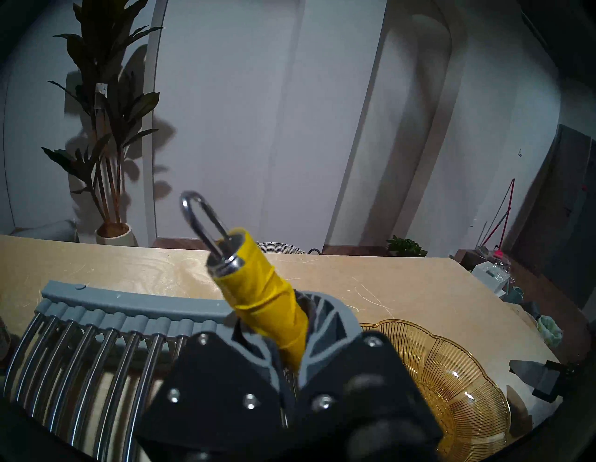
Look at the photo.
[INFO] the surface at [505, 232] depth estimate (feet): 9.2
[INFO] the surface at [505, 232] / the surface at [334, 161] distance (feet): 10.2
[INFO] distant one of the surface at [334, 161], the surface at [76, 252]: surface at [334, 161]
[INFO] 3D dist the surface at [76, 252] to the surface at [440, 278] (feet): 2.2
